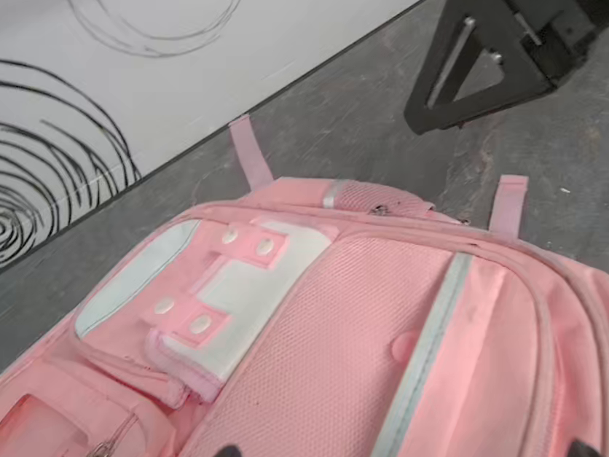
Prompt: So how far away from us is the student bag at column 393, row 387 in this picture? I need it in mm. Reply in plain English.
Response: The student bag at column 393, row 387 is at a depth of 215 mm.

Prompt: nearer the camera? the spot at pixel column 519, row 22 or the spot at pixel column 403, row 145
Reply in plain English.
Response: Comparing how far the spot at pixel column 519, row 22 and the spot at pixel column 403, row 145 are from the camera, the nearer is the spot at pixel column 519, row 22.

Prompt: is the spot at pixel column 18, row 171 closer than 800 mm to the camera
(yes/no)
Response: Yes.

Prompt: What's the range from the camera to the spot at pixel column 279, row 342? I need it in mm. Reply in plain English.
Response: The range from the camera to the spot at pixel column 279, row 342 is 255 mm.

